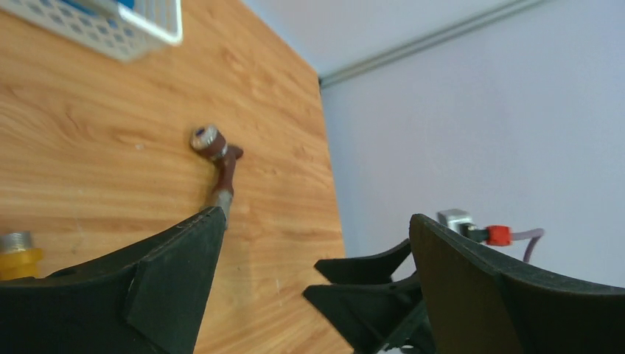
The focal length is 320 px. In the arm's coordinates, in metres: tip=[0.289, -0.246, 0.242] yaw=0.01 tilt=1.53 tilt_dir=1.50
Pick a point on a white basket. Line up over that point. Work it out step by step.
White basket: at (118, 29)
Spot straight below the gripper: (50, 283)
Gap right in the image: about -0.067 m (measured parallel to the ground, though from here the point appears right of the landing spot)
Gap up in the image: about 0.210 m
Image right, in the arm's axes = (cos(yaw), sin(yaw)) = (cos(0.01), sin(0.01)) = (1.000, 0.010)
Image up, in the arm's axes = (-sin(yaw), cos(yaw)) = (-0.010, 1.000)
Move = gap right * image right + gap up * image up = -0.067 * (1.000, 0.010) + 0.210 * (-0.010, 1.000) = (-0.069, 0.209) m
Goal = tip + move = (0.289, -0.246) + (-0.069, 0.209) = (0.220, -0.037) m
Length of the move = sqrt((-0.069)^2 + 0.209^2) = 0.220 m
Already lined up (within 0.02 m)? 0.220 >= 0.02, so no
